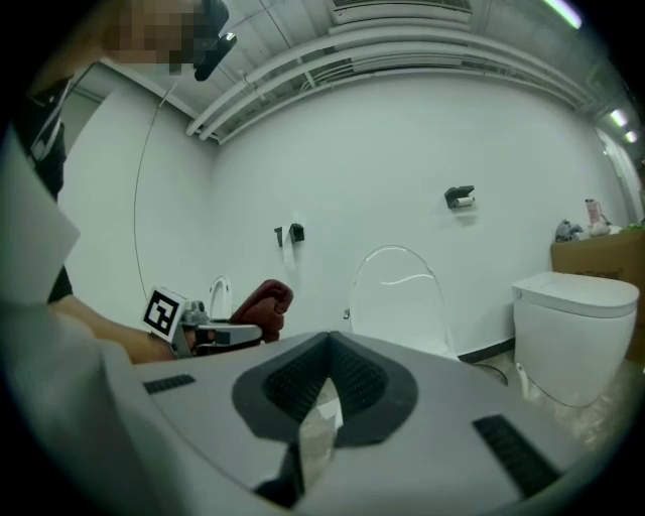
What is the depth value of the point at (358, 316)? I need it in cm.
56.2 centimeters
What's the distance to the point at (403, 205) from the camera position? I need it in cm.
86.4 centimeters
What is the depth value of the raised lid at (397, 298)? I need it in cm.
53.8 centimeters
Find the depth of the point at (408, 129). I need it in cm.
86.2 centimeters
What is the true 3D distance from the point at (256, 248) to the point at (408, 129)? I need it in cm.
151.8 centimeters
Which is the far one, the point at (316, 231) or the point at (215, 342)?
the point at (316, 231)
